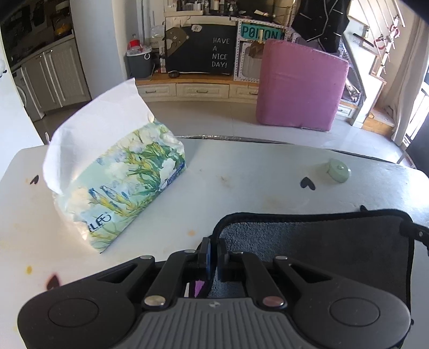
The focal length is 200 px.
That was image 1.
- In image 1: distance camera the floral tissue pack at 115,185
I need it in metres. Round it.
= 0.2
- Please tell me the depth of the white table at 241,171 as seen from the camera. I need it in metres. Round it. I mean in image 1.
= 0.3
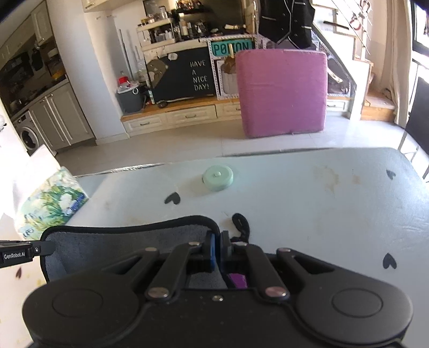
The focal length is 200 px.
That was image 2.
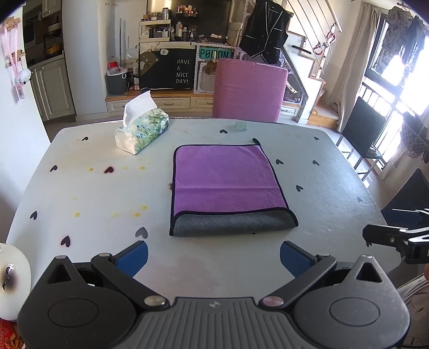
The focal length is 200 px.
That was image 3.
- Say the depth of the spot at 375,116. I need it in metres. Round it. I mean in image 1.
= 1.6
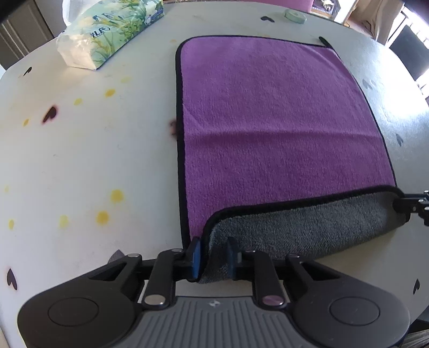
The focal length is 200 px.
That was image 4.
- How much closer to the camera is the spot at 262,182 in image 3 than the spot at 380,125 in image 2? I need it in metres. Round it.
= 1.1
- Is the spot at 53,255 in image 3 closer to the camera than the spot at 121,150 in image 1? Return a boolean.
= false
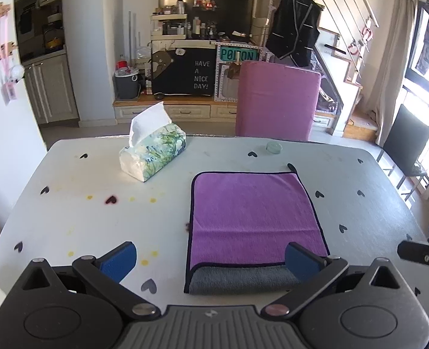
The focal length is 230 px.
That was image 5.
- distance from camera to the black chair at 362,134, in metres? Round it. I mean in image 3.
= 1.4
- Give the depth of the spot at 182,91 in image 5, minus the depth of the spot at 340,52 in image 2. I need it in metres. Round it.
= 0.8
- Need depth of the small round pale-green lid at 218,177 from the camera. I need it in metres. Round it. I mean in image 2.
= 0.3
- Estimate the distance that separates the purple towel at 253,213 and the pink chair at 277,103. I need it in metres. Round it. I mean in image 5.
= 1.6
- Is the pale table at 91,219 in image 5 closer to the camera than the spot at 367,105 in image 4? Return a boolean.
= false
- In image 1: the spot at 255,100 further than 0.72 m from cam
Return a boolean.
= true
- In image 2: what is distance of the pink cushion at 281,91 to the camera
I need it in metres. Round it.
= 1.4
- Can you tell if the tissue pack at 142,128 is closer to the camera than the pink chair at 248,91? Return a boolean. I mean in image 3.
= true
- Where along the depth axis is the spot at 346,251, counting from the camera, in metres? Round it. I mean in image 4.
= 0.2
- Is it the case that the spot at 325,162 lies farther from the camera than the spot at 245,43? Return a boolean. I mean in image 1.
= false
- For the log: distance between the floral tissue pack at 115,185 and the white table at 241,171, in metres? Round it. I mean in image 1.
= 0.2
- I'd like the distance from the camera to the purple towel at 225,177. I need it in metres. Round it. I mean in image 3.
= 0.5
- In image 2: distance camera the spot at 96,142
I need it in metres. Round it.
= 2.0
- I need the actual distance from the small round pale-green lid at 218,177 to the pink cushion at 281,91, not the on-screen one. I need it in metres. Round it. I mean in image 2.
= 1.3
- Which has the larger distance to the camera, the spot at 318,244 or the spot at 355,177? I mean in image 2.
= spot at 355,177
